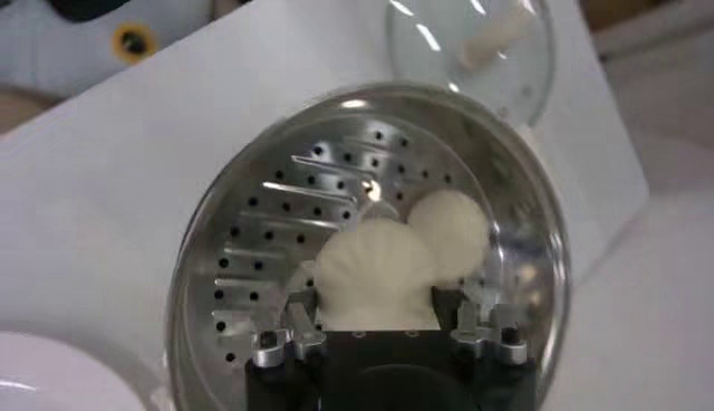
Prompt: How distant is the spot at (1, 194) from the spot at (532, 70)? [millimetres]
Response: 664 millimetres

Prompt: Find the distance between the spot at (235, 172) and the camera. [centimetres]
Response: 24.3 centimetres

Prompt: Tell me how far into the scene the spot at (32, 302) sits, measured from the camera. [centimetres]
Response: 34.2 centimetres

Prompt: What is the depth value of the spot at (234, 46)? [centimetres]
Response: 40.0 centimetres

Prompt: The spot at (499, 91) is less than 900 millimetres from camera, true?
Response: yep

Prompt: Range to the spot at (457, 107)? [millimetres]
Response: 285 millimetres

